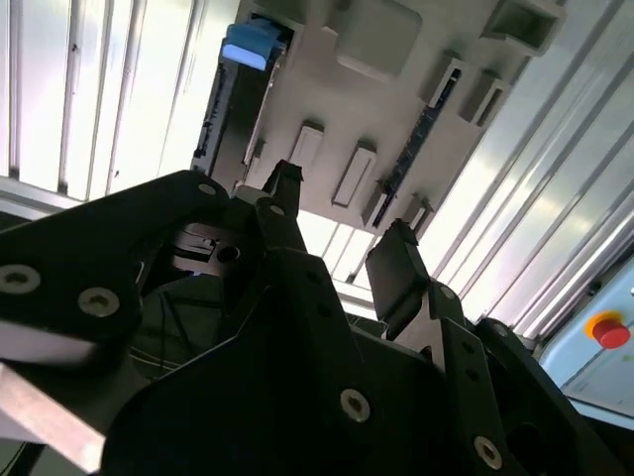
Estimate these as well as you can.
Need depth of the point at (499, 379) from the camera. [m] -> 0.11
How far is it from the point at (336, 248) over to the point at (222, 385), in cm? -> 31
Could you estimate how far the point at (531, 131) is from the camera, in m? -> 0.32
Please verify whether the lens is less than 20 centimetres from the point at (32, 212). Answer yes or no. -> no
